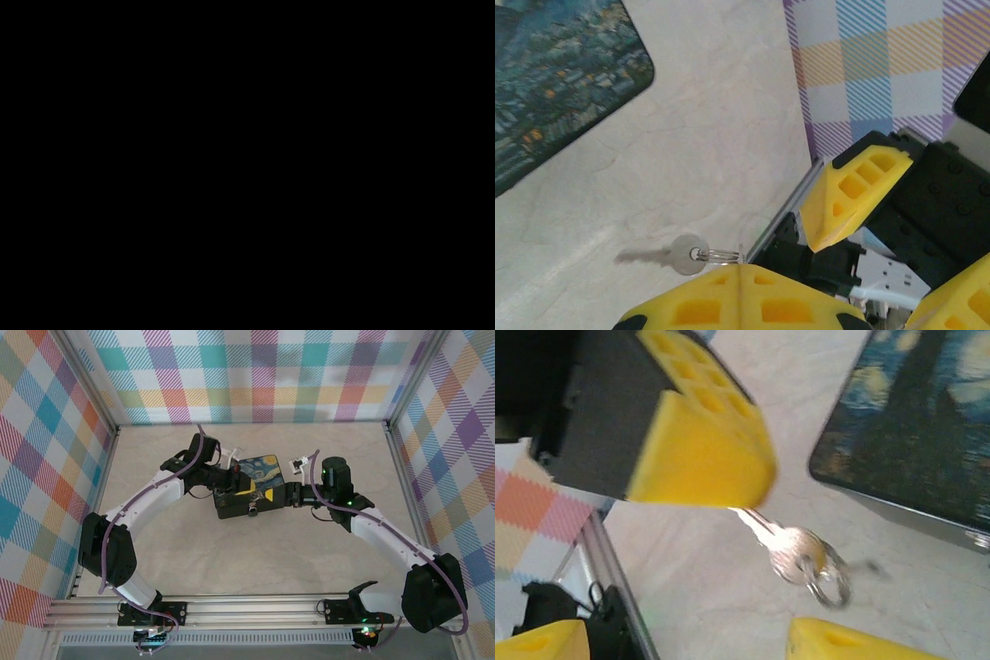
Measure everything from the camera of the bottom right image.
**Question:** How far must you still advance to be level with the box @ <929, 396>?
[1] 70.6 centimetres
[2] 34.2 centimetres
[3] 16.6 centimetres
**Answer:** [3] 16.6 centimetres

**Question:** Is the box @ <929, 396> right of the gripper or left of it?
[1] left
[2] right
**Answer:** [2] right

